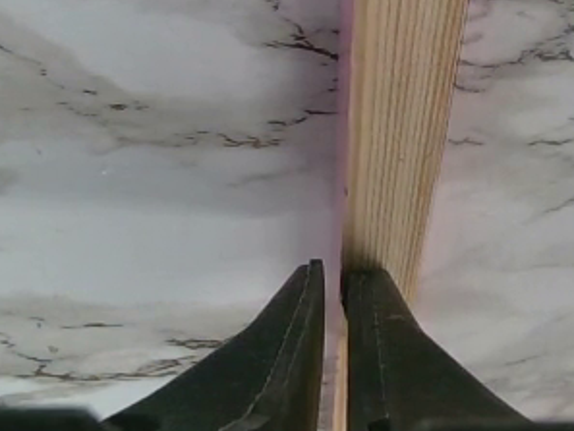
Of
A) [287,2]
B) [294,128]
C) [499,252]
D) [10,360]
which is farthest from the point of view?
[10,360]

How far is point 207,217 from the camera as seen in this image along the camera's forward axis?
0.535ft

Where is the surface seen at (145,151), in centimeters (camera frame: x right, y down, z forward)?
(-2.7, -1.2, 14.9)

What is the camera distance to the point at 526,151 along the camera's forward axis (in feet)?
0.498

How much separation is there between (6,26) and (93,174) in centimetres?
3.5

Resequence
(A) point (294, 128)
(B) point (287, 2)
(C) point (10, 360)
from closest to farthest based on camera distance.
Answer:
(B) point (287, 2) < (A) point (294, 128) < (C) point (10, 360)

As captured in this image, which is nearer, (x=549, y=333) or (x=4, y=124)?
(x=4, y=124)

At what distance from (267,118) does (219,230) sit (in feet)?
0.109

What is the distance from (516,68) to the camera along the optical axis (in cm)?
13.6

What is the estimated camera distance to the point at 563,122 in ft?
0.480

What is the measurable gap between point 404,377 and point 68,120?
8.4 cm

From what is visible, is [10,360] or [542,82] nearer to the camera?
[542,82]

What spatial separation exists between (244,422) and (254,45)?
7.4 centimetres

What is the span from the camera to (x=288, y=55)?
0.434 ft

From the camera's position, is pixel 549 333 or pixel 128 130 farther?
pixel 549 333

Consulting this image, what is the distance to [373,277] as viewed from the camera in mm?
132

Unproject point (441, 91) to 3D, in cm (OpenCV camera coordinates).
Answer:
(2.6, -2.1, 12.7)

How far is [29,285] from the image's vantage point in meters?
0.178

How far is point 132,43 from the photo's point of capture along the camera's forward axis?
0.130 m

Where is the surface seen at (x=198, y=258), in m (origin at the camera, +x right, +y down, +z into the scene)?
(-0.019, 0.009, 0.173)

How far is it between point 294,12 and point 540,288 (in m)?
0.104

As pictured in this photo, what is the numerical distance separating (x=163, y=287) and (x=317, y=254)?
37 millimetres

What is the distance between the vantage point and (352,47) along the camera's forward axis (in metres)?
0.123
